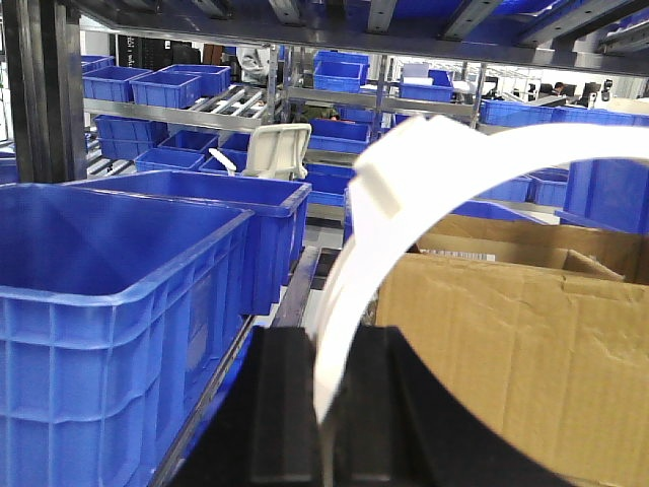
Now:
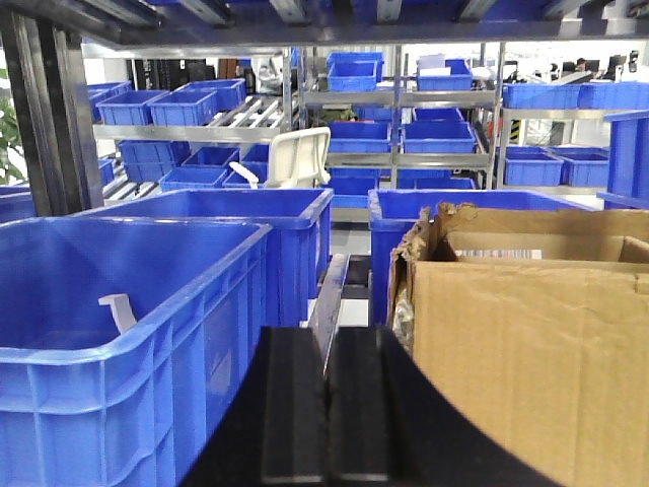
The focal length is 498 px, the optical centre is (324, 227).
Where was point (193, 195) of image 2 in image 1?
[175, 176]
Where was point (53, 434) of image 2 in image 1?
[62, 367]
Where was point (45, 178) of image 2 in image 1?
[31, 145]
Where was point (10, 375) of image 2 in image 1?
[31, 313]
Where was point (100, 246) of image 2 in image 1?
[83, 216]
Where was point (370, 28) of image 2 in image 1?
[360, 36]
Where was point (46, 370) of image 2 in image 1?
[65, 310]
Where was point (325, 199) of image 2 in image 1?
[303, 192]
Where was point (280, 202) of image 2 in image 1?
[261, 190]
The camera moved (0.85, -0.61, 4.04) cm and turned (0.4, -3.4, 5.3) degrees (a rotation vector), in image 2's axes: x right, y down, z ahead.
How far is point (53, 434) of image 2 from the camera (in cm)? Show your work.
Same point in image 1: (62, 367)
Lens distortion: small
Without the rotation = (62, 367) rotated by (-0.4, 3.4, -5.3) degrees = (112, 388)
Disparity in x = 112 - 53 = 59 px
Pixels from centre = 112 - 324 = -212 px
Depth = (focal length * move right - pixels from centre * move ahead) / disparity = (498 * 0.85 - (-212) * 4.04) / 59 = (423.3 - (-856.48)) / 59 = 1279.78 / 59 = 21.7 cm
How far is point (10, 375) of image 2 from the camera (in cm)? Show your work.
Same point in image 1: (31, 313)
Lens distortion: small
Without the rotation = (31, 313) rotated by (-0.4, 3.4, -5.3) degrees = (78, 338)
Disparity in x = 78 - 10 = 68 px
Pixels from centre = 78 - 324 = -246 px
Depth = (focal length * move right - pixels from centre * move ahead) / disparity = (498 * 0.85 - (-246) * 4.04) / 68 = (423.3 - (-993.84)) / 68 = 1417.14 / 68 = 20.8 cm
